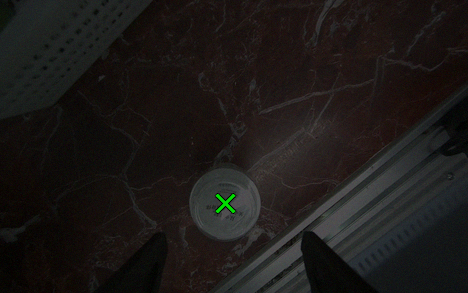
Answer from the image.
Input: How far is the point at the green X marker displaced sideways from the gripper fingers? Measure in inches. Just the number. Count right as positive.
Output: -0.3
